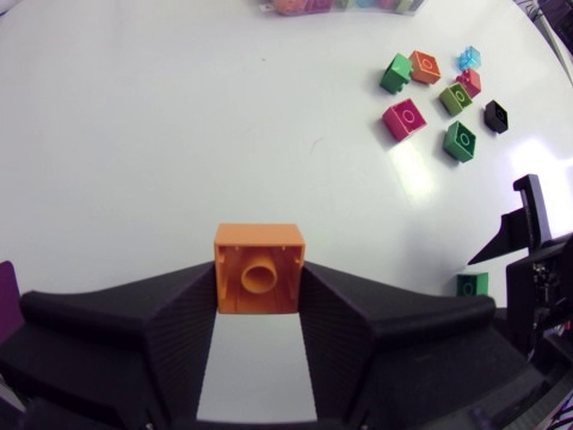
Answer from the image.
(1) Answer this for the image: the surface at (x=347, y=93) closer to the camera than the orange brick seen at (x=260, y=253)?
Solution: Nope
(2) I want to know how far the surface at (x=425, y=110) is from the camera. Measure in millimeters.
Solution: 260 millimeters
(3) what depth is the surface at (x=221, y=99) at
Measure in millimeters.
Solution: 227 millimeters
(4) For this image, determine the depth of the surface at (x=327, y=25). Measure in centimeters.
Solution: 26.0 centimeters
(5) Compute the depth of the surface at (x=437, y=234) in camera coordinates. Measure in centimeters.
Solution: 23.9 centimeters
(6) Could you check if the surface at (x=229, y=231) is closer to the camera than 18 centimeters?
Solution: Yep
